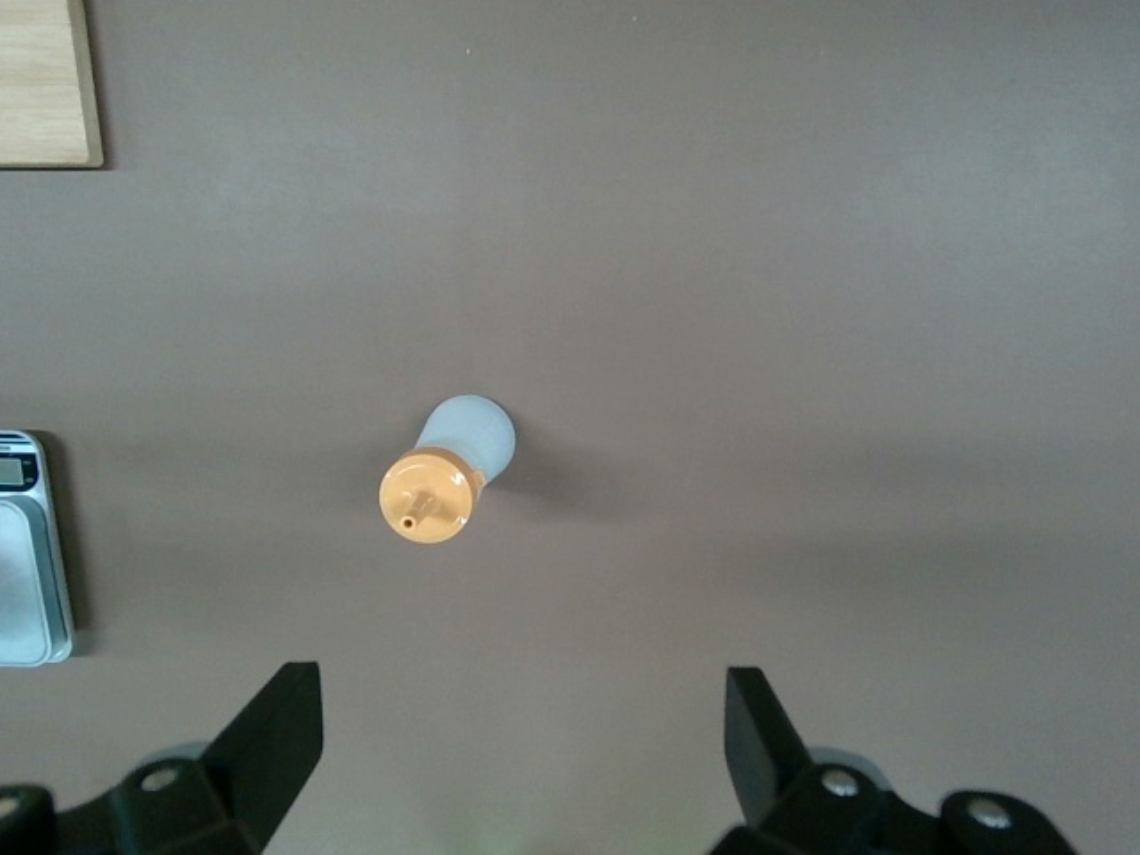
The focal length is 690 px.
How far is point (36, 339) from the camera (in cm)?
54.5
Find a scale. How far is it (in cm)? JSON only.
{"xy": [38, 631], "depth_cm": 56.0}
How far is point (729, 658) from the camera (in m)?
0.570
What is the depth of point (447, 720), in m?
0.598
